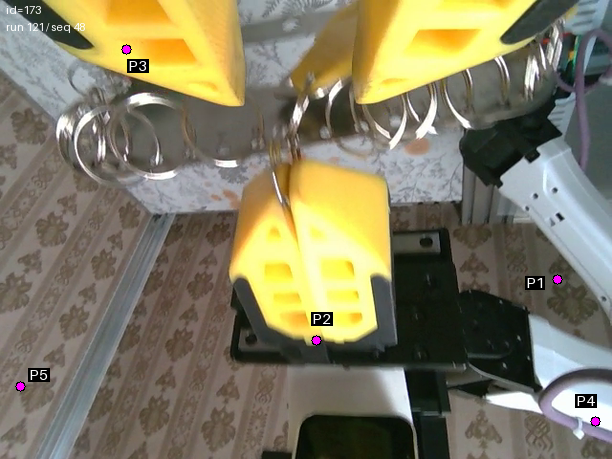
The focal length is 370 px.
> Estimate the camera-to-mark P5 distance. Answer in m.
About 0.666 m
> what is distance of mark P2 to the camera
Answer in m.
About 0.135 m
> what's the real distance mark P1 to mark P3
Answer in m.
About 0.722 m
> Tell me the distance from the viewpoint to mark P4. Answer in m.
About 0.266 m
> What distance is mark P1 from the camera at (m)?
About 0.614 m
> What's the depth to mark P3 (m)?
About 0.064 m
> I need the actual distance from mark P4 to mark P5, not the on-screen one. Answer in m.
About 0.837 m
